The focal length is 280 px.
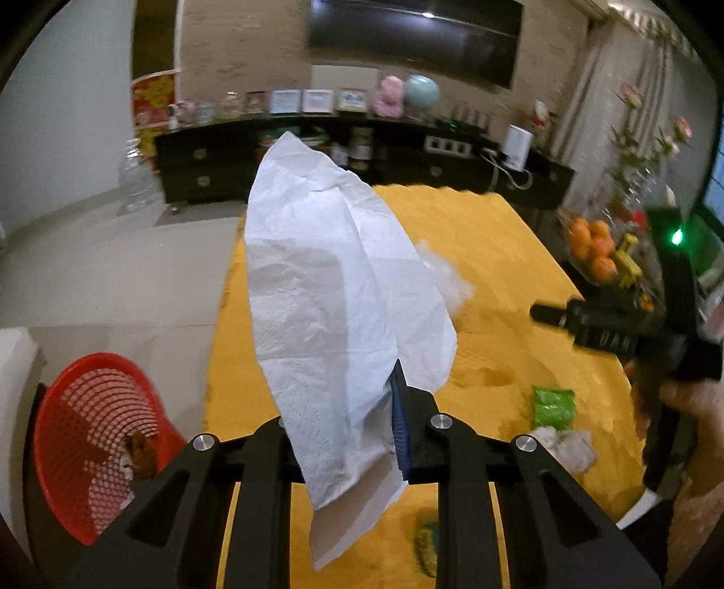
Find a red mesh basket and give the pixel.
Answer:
(85, 435)

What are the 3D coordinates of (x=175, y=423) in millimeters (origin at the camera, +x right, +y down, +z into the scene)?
(-441, 289, 507)

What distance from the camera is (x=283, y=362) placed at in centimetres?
7.9

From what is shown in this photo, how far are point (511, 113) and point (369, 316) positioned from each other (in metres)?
2.094

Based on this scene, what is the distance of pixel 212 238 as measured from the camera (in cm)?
102.3

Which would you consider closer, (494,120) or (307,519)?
(307,519)

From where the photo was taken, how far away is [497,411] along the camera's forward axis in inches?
9.11

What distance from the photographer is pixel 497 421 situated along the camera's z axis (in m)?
0.223

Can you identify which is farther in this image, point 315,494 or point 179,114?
point 179,114

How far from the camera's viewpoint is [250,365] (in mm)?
239

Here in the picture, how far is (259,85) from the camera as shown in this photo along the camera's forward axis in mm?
1119

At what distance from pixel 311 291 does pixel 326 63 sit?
1.639m

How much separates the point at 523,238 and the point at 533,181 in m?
1.165

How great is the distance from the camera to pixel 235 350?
0.249 metres

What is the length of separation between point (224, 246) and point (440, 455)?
1108 mm

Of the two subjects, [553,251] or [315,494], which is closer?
[315,494]

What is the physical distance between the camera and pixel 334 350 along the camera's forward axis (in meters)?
0.091

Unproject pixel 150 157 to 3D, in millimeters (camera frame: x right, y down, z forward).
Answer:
(-1312, -888, 1180)

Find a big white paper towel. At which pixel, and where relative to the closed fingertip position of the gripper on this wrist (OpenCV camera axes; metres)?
(326, 290), offset (-0.012, -0.039, -0.034)
